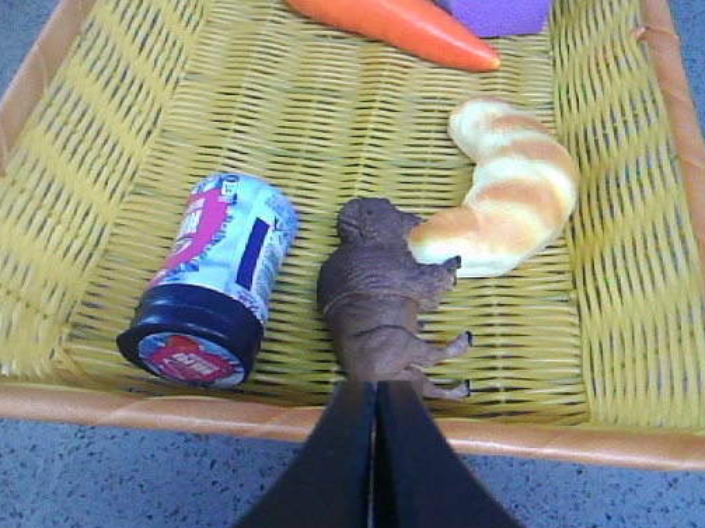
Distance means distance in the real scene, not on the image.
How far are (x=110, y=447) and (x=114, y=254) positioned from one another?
85 mm

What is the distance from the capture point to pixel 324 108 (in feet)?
1.254

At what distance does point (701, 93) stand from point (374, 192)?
22.3cm

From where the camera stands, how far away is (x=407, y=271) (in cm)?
28.8

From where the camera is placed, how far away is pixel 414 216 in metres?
0.306

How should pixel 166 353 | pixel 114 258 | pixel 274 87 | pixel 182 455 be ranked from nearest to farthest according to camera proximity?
1. pixel 166 353
2. pixel 182 455
3. pixel 114 258
4. pixel 274 87

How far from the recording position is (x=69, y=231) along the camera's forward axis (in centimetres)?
29.7

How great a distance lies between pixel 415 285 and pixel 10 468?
0.570 feet

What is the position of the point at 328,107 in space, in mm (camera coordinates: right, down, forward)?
(-13, -87, 382)

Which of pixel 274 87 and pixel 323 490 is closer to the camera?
pixel 323 490

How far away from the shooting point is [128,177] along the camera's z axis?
1.111 ft

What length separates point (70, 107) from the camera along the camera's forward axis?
0.306m

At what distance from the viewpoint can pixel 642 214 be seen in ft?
0.972

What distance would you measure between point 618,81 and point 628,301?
0.129 meters

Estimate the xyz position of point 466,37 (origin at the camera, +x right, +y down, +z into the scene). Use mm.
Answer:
(65, -130, 395)

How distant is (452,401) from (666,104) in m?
0.168

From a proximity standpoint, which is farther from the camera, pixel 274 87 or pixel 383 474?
pixel 274 87

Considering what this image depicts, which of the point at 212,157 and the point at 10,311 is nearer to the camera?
the point at 10,311

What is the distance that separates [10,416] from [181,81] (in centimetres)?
23.4

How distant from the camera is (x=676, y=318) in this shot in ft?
0.846

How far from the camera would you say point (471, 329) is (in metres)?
0.301

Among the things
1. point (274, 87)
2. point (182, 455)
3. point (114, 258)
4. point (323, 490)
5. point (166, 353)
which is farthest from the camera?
point (274, 87)

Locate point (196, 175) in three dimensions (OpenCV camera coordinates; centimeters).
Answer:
(-7.7, -4.4, 34.7)
